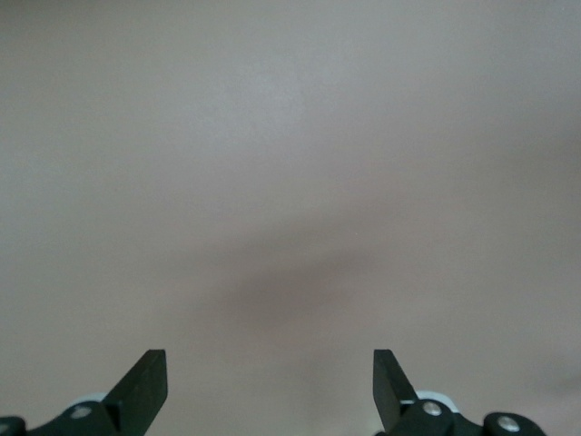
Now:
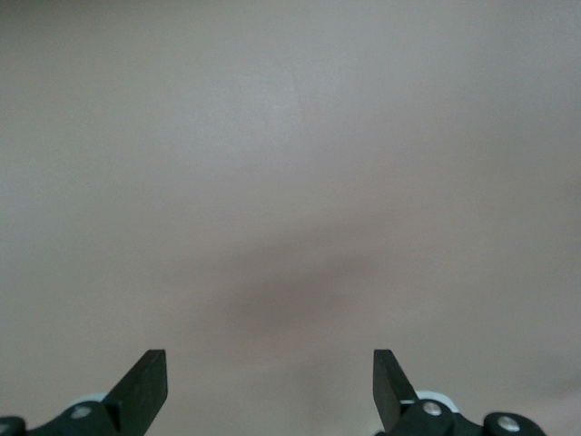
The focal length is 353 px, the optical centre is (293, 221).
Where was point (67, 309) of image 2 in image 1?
[61, 304]
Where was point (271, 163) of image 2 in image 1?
[272, 157]
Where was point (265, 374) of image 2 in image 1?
[264, 371]
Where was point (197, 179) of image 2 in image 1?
[196, 172]
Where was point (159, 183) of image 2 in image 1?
[156, 176]
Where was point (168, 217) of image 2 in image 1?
[165, 211]
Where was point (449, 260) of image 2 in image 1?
[453, 257]
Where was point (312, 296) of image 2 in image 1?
[313, 293]
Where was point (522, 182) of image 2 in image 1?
[528, 178]
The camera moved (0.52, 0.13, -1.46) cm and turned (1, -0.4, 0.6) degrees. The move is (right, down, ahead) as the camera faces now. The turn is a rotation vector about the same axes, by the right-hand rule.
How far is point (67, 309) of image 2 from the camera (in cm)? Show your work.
In image 1: (61, 304)
Lens distortion: small
Without the rotation = (61, 304) rotated by (-1, 0.4, -0.6) degrees = (64, 313)
Parallax in y = 313 - 309 = 4 px, too small to triangulate
Estimated depth ~ 59.5 cm
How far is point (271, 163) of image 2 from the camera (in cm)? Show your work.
In image 1: (272, 157)
Lens distortion: small
Without the rotation = (272, 157) rotated by (-1, 0.4, -0.6) degrees = (274, 164)
Parallax in x = 274 - 271 = 3 px, too small to triangulate
Estimated depth ~ 56.8 cm
